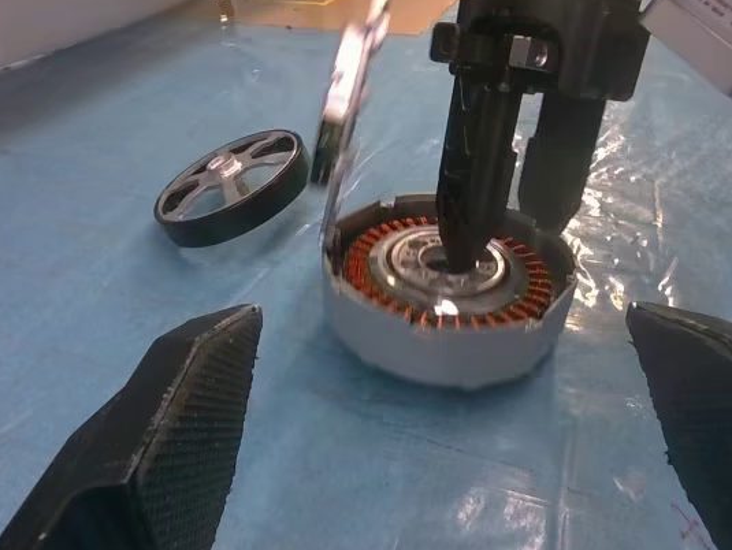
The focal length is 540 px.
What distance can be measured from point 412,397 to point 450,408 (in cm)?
1.4

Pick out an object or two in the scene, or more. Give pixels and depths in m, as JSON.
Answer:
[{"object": "spoked rotor", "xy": [226, 166], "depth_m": 0.277}, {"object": "motor housing", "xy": [446, 297], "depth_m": 0.190}]

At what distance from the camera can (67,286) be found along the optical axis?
26.2 cm

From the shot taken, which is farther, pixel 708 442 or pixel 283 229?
pixel 283 229

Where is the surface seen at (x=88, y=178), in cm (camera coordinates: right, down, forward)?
(-18.1, -6.3, 35.3)

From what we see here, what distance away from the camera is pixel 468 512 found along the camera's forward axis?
15.8 cm

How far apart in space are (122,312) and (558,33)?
20.8 cm

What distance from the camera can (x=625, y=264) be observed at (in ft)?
0.780

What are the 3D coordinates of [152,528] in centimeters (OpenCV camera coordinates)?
(-2.4, 2.9, 6.1)

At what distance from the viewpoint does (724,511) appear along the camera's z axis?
0.072 metres

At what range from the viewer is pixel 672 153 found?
315mm

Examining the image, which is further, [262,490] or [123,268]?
[123,268]

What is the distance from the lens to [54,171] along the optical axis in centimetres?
36.4

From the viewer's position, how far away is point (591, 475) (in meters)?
0.162

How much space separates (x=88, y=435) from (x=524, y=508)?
13.2 centimetres

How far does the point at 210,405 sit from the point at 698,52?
5.55 inches

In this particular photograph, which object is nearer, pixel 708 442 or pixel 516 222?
pixel 708 442

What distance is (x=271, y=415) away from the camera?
0.193 meters
